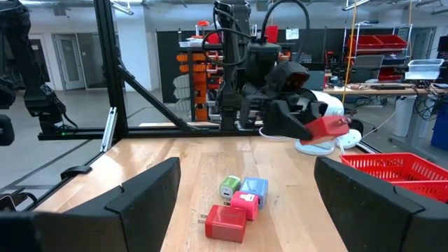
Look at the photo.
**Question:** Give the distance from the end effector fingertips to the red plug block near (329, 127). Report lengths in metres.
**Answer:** 0.240 metres

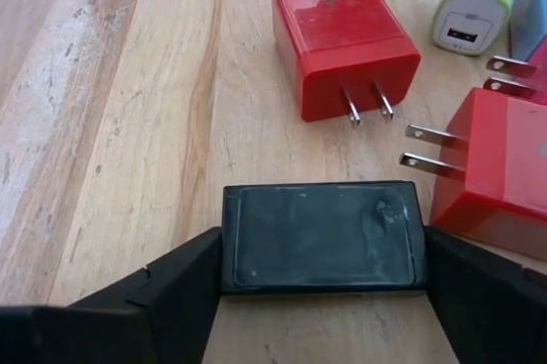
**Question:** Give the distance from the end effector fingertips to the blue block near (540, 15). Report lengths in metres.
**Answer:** 0.129 metres

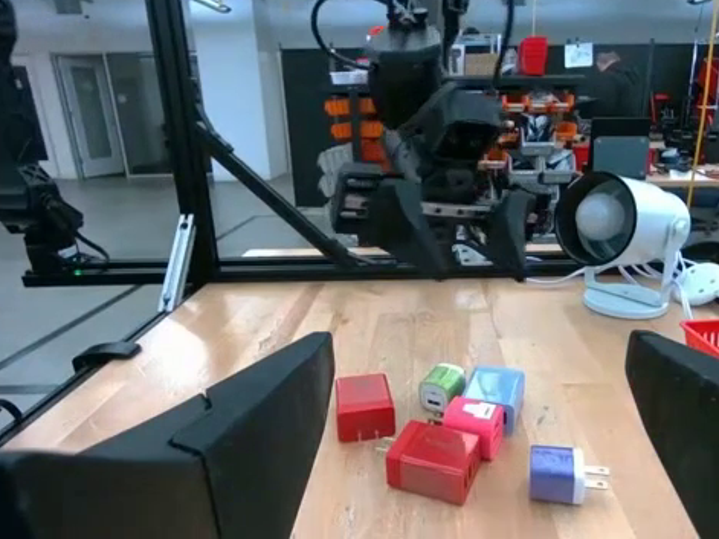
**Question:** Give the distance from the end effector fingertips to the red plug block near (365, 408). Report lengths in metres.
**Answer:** 0.293 metres

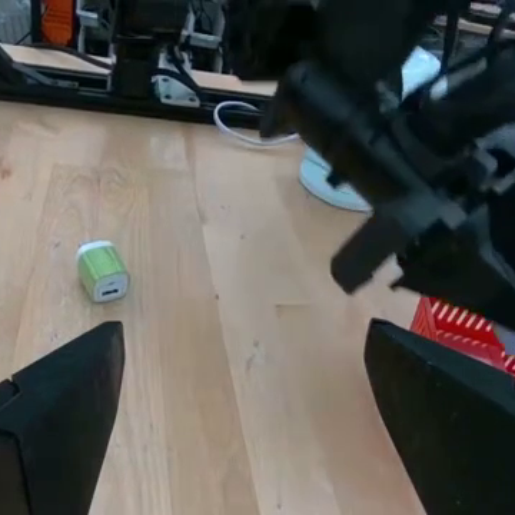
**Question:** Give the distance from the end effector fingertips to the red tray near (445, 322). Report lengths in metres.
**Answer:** 0.286 metres

